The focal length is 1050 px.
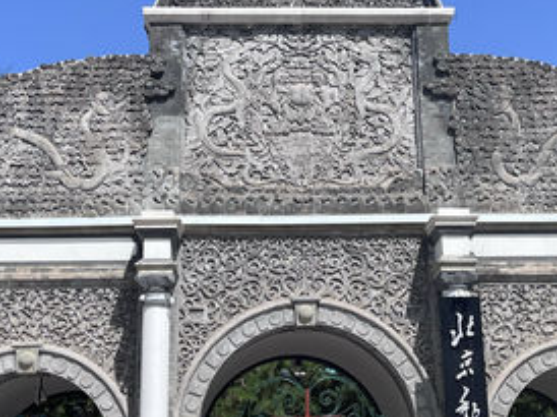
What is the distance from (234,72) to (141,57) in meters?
1.14

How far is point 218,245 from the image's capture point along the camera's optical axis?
455 inches

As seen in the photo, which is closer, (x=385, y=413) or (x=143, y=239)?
(x=143, y=239)

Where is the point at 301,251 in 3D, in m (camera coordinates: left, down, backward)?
(-0.26, 0.46, -11.57)

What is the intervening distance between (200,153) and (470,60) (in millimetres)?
3426

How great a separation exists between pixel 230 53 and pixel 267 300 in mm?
2916

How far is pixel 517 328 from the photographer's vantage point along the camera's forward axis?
1143 cm

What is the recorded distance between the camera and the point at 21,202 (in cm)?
1171

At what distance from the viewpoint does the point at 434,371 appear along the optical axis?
11278 millimetres

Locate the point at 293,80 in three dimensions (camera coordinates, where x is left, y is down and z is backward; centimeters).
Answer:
(-18, -149, -1207)

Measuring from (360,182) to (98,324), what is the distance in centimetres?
326

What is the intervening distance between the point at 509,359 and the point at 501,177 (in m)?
2.02

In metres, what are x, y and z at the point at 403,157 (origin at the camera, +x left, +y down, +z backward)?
(-1.43, -0.58, -11.87)

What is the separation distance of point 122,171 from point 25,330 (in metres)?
2.00

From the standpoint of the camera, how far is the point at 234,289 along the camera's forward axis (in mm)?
11466

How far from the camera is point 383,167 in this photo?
11.8 metres

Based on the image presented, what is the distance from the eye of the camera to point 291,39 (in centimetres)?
1223

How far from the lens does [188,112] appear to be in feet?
39.3

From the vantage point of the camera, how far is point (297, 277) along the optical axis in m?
11.5

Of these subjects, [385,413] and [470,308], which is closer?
[470,308]
